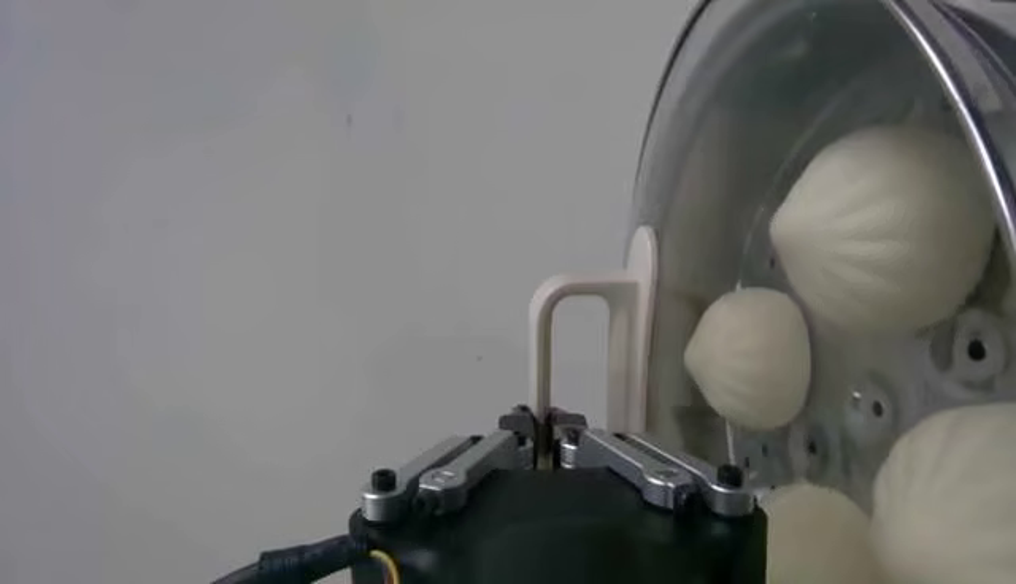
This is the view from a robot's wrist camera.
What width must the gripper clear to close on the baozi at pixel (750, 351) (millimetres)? 64 millimetres
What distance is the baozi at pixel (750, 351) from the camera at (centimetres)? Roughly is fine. 26 centimetres
